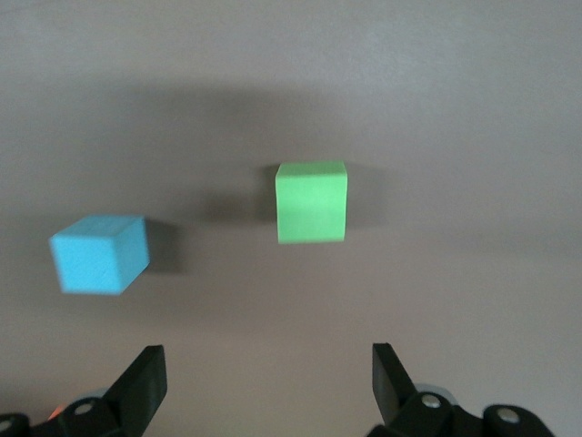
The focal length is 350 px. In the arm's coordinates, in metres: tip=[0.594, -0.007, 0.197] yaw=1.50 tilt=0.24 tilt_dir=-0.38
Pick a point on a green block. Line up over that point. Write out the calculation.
Green block: pixel (312, 188)
Where the gripper would land: (292, 229)
Gap right in the image: about 0.016 m
Gap up in the image: about 0.036 m
Image right, in the arm's axes = (cos(yaw), sin(yaw)) = (cos(1.50), sin(1.50)) = (0.071, 0.997)
Image up, in the arm's axes = (-sin(yaw), cos(yaw)) = (-0.997, 0.071)
Move = gap right * image right + gap up * image up = 0.016 * (0.071, 0.997) + 0.036 * (-0.997, 0.071) = (-0.035, 0.019) m
Goal = tip + move = (0.594, -0.007) + (-0.035, 0.019) = (0.559, 0.012) m
Distance to move = sqrt((-0.035)^2 + 0.019^2) = 0.040 m
Already lined up (within 0.02 m)? 0.040 >= 0.02, so no
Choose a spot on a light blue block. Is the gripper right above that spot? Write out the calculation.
Light blue block: pixel (100, 254)
Where the gripper would land: (292, 229)
Gap right in the image: about -0.179 m
Gap up in the image: about -0.028 m
Image right, in the arm's axes = (cos(yaw), sin(yaw)) = (cos(1.50), sin(1.50)) = (0.071, 0.997)
Image up, in the arm's axes = (-sin(yaw), cos(yaw)) = (-0.997, 0.071)
Move = gap right * image right + gap up * image up = -0.179 * (0.071, 0.997) + (-0.028) * (-0.997, 0.071) = (0.015, -0.180) m
Goal = tip + move = (0.594, -0.007) + (0.015, -0.180) = (0.609, -0.187) m
Distance to move = sqrt(0.015^2 + (-0.180)^2) = 0.181 m
Lined up (within 0.02 m)? 0.181 >= 0.02, so no
